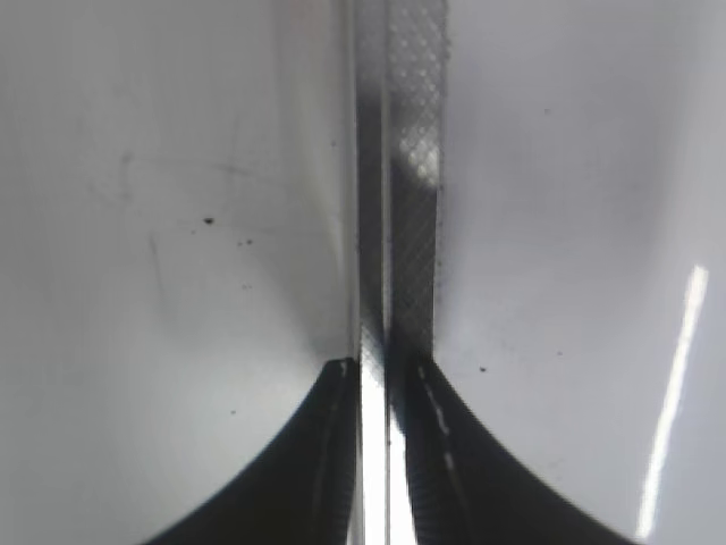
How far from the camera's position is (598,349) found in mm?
127

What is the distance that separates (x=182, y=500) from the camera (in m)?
0.14

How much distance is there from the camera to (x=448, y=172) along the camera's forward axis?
10.8cm

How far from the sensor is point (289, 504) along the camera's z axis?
0.224 feet

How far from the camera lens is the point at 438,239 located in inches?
4.42

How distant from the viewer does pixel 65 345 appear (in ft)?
0.40

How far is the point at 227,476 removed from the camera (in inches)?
5.38

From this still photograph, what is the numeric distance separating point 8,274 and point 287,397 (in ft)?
0.21

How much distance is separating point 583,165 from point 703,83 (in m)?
0.03

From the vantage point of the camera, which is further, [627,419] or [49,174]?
[627,419]

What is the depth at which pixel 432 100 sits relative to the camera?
103 millimetres

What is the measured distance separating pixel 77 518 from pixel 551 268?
12.7cm

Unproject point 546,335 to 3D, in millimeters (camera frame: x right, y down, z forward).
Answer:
(40, 18, 123)

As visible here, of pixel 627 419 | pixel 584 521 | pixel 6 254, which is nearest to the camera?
pixel 584 521

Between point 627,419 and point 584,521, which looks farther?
point 627,419

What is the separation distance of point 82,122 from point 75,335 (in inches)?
1.80

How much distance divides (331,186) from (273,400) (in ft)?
0.17

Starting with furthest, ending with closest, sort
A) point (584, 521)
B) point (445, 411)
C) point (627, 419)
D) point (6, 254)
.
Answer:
1. point (627, 419)
2. point (6, 254)
3. point (445, 411)
4. point (584, 521)

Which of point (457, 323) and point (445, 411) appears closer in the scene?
point (445, 411)

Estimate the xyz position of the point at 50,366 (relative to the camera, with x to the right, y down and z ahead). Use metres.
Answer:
(-0.068, 0.024, 0.123)

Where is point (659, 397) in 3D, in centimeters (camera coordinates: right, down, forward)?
(7.0, 3.4, 13.3)

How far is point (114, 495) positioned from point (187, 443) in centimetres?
2.4

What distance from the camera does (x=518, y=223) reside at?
0.11 m
